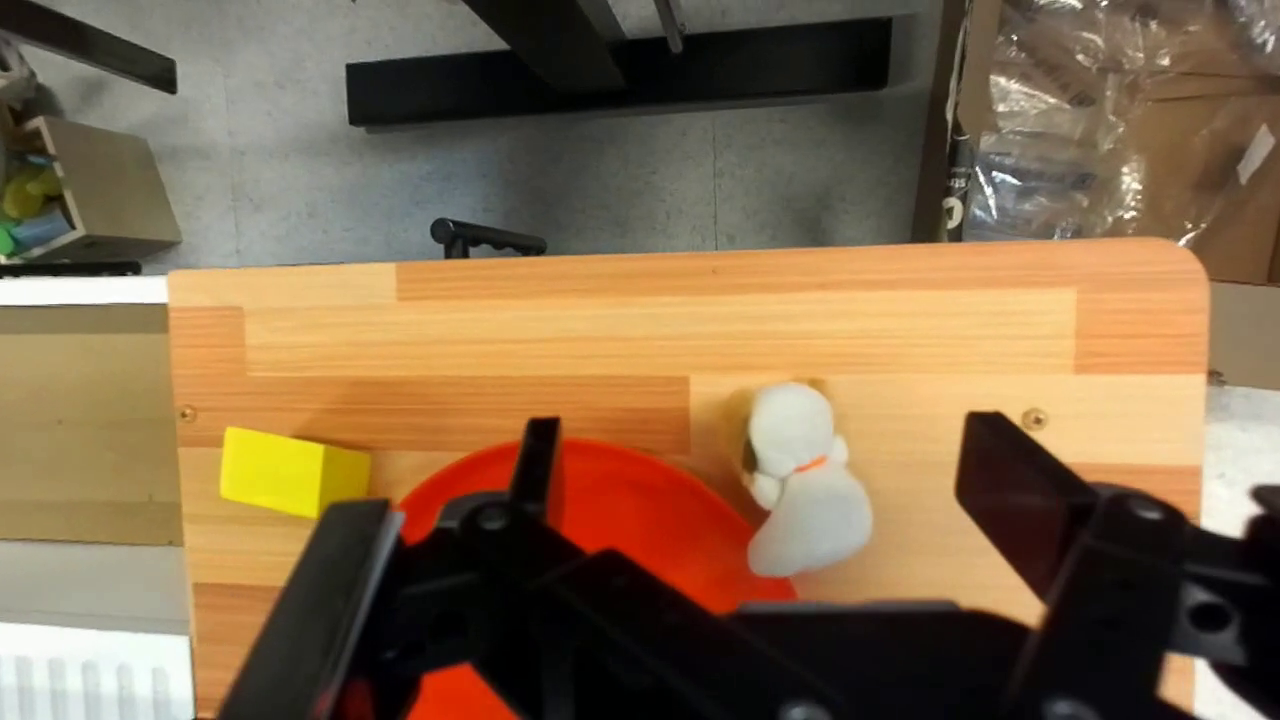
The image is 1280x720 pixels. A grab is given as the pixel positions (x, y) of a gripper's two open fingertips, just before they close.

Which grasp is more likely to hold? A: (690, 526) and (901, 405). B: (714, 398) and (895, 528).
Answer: B

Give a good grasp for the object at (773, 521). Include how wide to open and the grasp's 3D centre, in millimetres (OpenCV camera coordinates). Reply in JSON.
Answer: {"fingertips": [[780, 348], [805, 584]], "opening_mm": 88, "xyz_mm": [56, 39, 267]}

